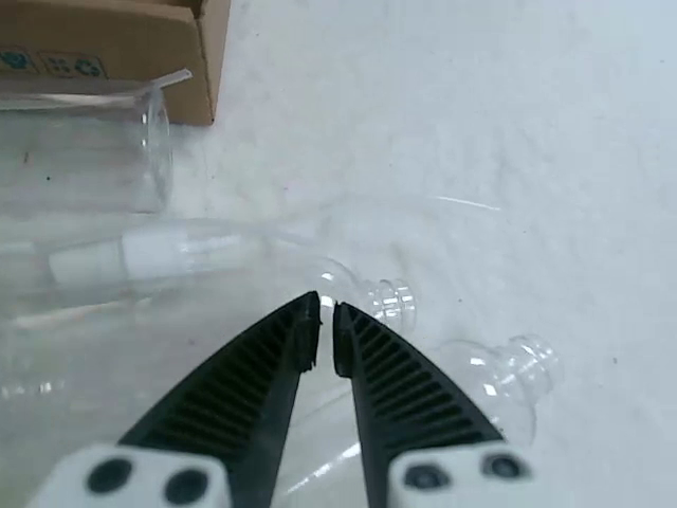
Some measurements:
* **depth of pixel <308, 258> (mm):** 209
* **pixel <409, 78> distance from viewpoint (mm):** 246
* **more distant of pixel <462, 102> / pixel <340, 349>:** pixel <462, 102>
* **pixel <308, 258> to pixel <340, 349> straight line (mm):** 84
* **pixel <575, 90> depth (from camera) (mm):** 265
